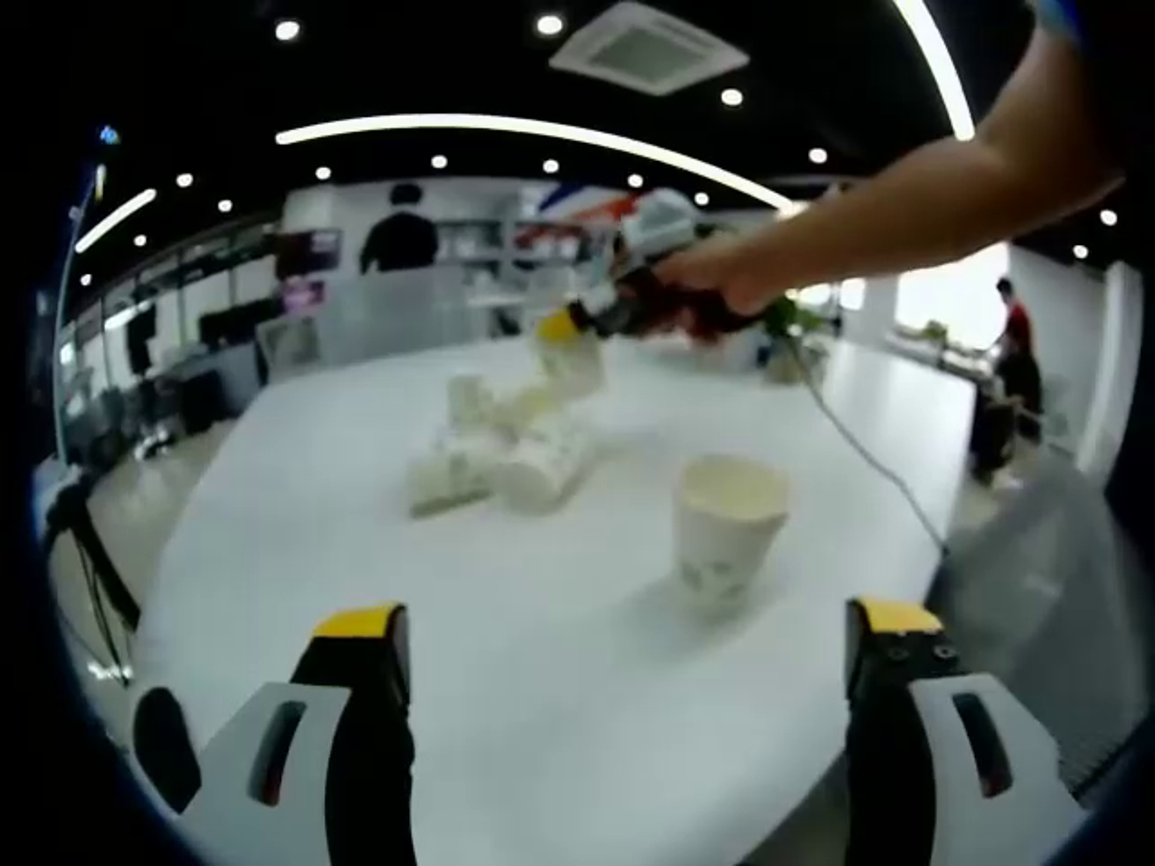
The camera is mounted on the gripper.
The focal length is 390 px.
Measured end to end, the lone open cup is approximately 9.0 cm.
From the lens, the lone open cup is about 19.1 cm away.
